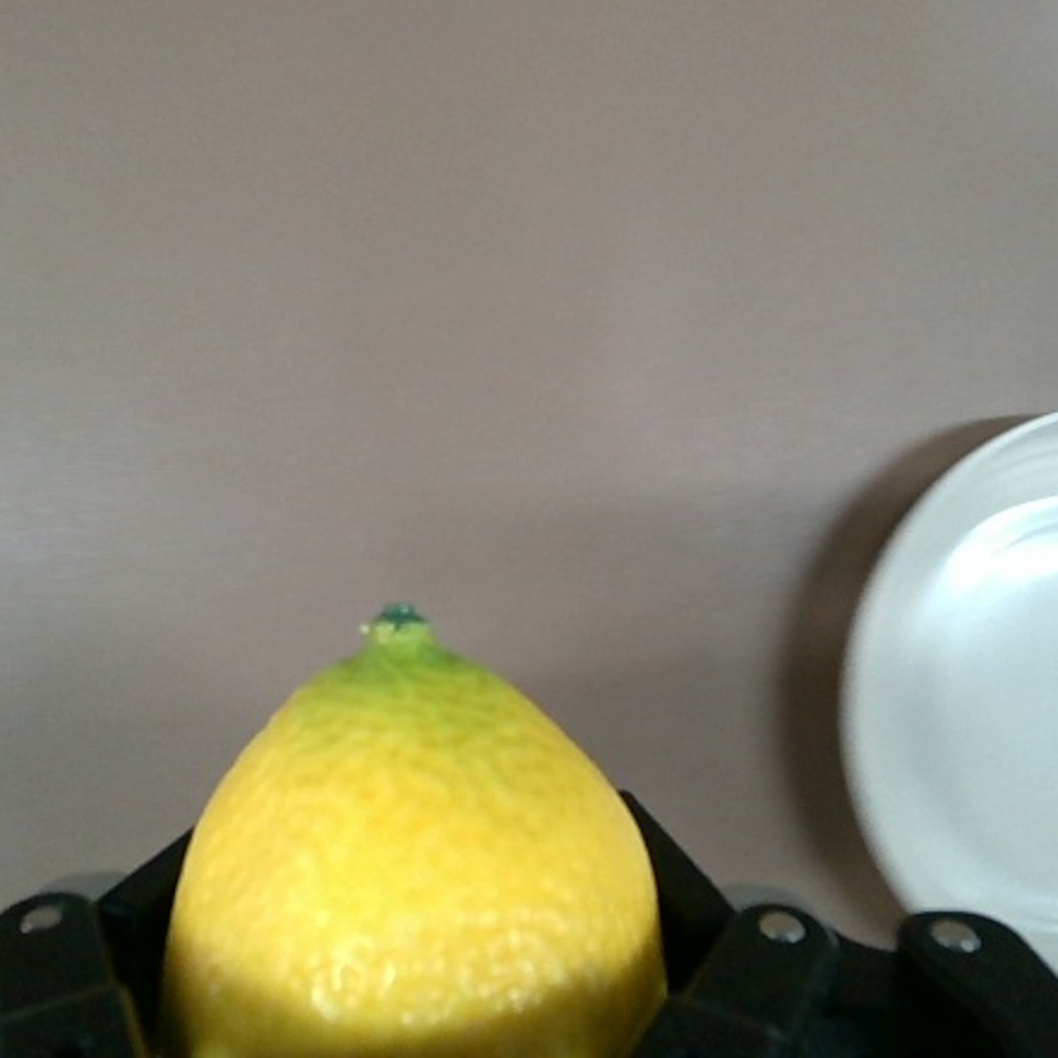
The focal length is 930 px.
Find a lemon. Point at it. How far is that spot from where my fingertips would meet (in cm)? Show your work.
Where the fingertips would meet: at (440, 844), depth: about 16.4 cm
Lemon: at (413, 879), depth: about 10.2 cm
Ahead = object depth - fingertip depth = 10.2 - 16.4 = -6.2 cm
Right of the fingertips: about 0.1 cm
Down from the fingertips: about -2.0 cm
Straight-line distance = sqrt(ahead^2 + right^2 + down^2) = sqrt((-6.2)^2 + 0.1^2 + (-2.0)^2) = 6.5 cm
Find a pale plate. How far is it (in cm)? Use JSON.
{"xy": [1054, 672], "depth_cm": 30.7}
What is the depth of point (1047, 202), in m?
0.32
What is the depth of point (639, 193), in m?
0.30
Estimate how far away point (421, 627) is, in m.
0.14
